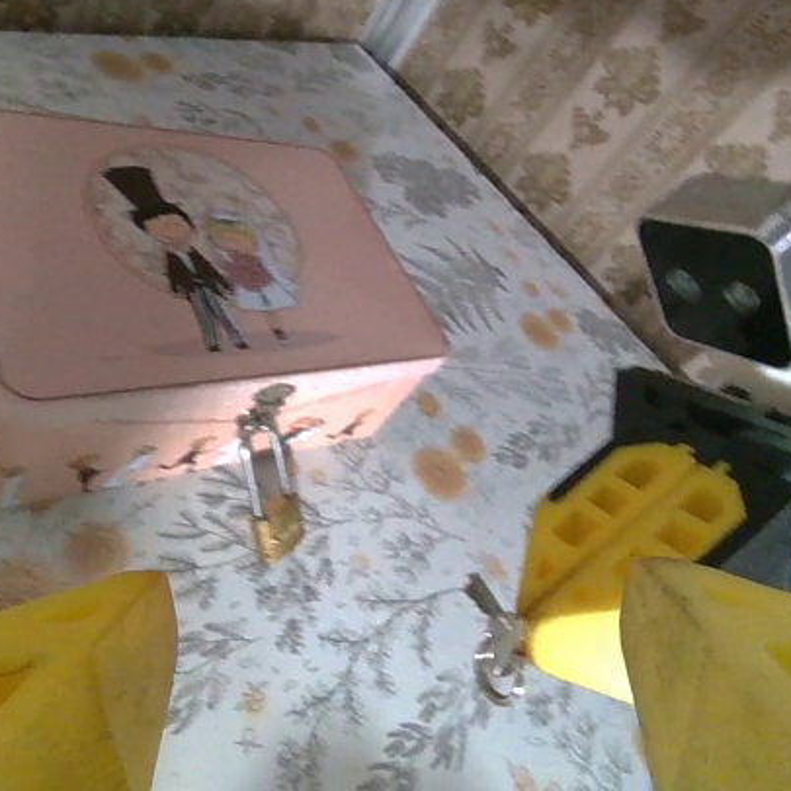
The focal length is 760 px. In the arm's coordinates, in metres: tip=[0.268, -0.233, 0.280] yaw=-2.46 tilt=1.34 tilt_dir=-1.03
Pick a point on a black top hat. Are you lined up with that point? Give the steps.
Black top hat: at (131, 180)
Going straight down, the gripper lands: below the picture
Gap right in the picture ≈ -0.061 m
Gap up in the picture ≈ 0.298 m
Picture right, in the arm's axes = (cos(yaw), sin(yaw)) = (cos(-2.46), sin(-2.46)) = (-0.777, -0.630)
Picture up, in the arm's axes = (-sin(yaw), cos(yaw)) = (0.630, -0.777)
Move = gap right × picture right + gap up × picture up = -0.061 × (-0.777, -0.630) + 0.298 × (0.630, -0.777) = (0.235, -0.193) m
New position = tip + move = (0.268, -0.233) + (0.235, -0.193) = (0.503, -0.426) m
Length of the move = √(0.235² + (-0.193)²) = 0.304 m
Lined up (within 0.02 m)? 0.304 ≥ 0.02, so no
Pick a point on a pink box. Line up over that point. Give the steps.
Pink box: at (106, 262)
Going straight down, the gripper lands: below the picture
Gap right in the picture ≈ -0.056 m
Gap up in the picture ≈ 0.234 m
Picture right, in the arm's axes = (cos(yaw), sin(yaw)) = (cos(-2.46), sin(-2.46)) = (-0.777, -0.630)
Picture up, in the arm's axes = (-sin(yaw), cos(yaw)) = (0.630, -0.777)
Move = gap right × picture right + gap up × picture up = -0.056 × (-0.777, -0.630) + 0.234 × (0.630, -0.777) = (0.191, -0.147) m
New position = tip + move = (0.268, -0.233) + (0.191, -0.147) = (0.459, -0.380) m
Length of the move = √(0.191² + (-0.147)²) = 0.241 m
Lined up before the move (within 0.02 m)? 0.241 ≥ 0.02, so no
